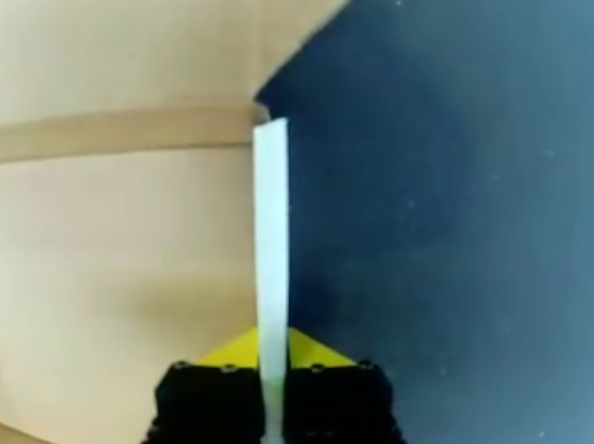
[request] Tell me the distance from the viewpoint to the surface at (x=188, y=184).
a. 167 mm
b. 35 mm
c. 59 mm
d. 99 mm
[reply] d. 99 mm
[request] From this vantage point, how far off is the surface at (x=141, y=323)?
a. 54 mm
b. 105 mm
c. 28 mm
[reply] b. 105 mm
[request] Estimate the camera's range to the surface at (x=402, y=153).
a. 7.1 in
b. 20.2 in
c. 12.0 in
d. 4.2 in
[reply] d. 4.2 in
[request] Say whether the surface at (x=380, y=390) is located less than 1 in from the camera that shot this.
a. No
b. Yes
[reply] a. No
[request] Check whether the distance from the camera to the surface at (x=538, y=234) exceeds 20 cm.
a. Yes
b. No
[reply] b. No
